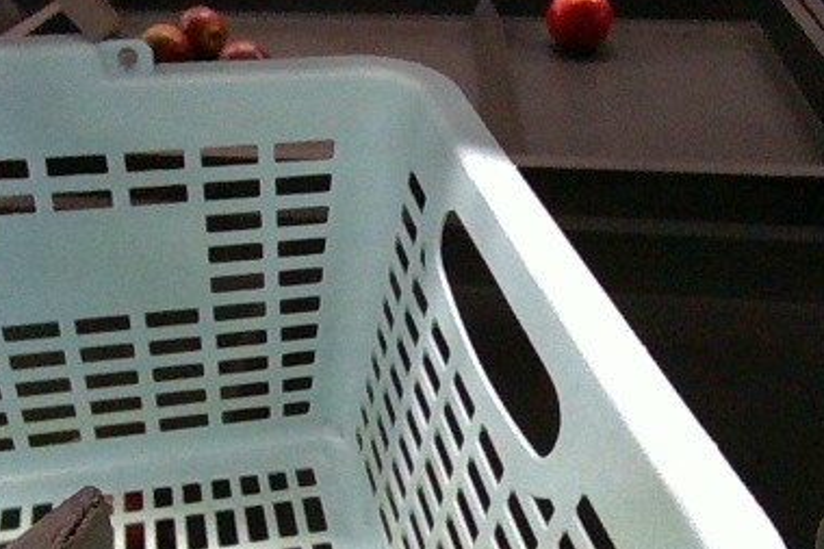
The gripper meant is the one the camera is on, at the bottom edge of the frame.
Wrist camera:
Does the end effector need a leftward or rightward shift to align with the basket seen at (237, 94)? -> left
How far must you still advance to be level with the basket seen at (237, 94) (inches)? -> about 10.4 inches
